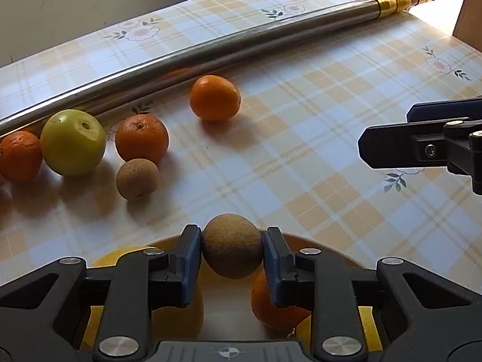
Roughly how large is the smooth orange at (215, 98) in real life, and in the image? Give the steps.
True size ≈ 3.9 cm
Edges: (190, 98), (241, 98)
Apparent size = 241 − 190 = 51 px
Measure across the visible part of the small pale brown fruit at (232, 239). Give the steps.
True size ≈ 2.5 cm
Edges: (232, 214), (232, 278)
Apparent size = 278 − 214 = 64 px
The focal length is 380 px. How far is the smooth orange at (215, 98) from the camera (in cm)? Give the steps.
Distance from the camera = focal length × true size ÷ apparent size = 380 × 3.9 ÷ 51 = 29.1 cm
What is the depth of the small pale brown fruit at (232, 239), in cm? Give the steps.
Distance from the camera = focal length × true size ÷ apparent size = 380 × 2.5 ÷ 64 = 14.8 cm
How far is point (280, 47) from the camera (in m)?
0.367
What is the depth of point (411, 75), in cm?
35.2
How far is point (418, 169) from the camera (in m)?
0.262
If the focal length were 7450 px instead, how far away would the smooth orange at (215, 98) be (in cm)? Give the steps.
Distance from the camera = focal length × true size ÷ apparent size = 7450 × 3.9 ÷ 51 = 569.7 cm
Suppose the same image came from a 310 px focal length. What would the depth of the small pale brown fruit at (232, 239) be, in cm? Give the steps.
Distance from the camera = focal length × true size ÷ apparent size = 310 × 2.5 ÷ 64 = 12.1 cm
